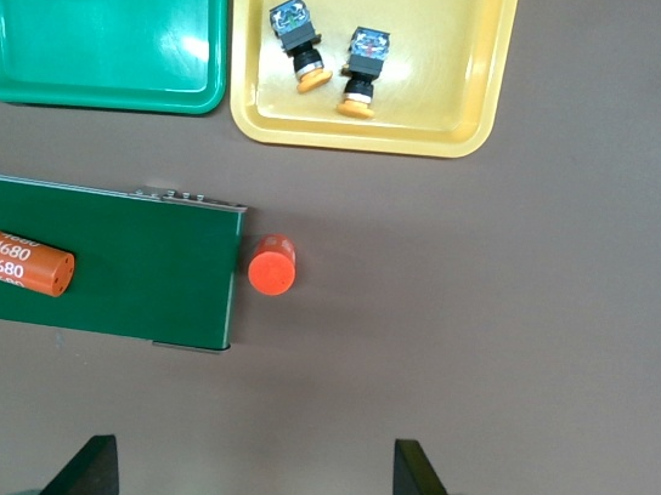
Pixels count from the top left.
What's the approach distance from the fingertips to the orange cylinder at x=22, y=262?
A. 0.293 metres B. 0.508 metres
Answer: A.
Is the orange cylinder at x=22, y=262 on the gripper's right or left side?
A. left B. right
Answer: A.
